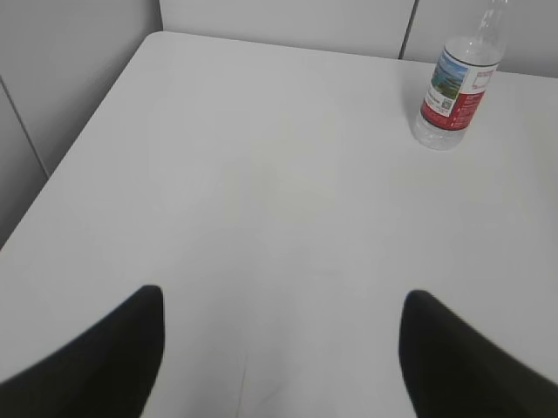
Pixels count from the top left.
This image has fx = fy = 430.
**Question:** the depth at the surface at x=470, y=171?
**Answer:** 20.4 inches

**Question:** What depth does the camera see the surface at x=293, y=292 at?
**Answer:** 15.3 inches

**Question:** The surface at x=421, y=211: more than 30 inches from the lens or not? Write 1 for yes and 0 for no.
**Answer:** 0

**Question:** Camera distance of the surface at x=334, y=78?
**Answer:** 25.5 inches

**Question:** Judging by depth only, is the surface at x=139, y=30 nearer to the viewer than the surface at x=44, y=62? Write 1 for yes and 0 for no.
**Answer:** 0

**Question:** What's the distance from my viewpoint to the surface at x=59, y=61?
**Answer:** 20.5 inches

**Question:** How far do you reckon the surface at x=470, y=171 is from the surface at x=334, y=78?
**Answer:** 9.6 inches

